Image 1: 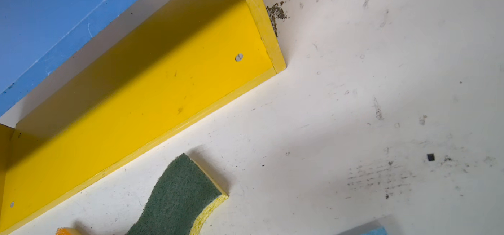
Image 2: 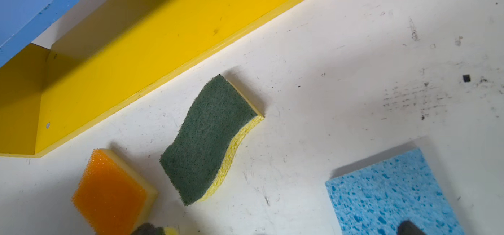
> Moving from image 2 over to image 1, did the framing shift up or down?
up
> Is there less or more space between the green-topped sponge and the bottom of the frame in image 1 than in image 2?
less
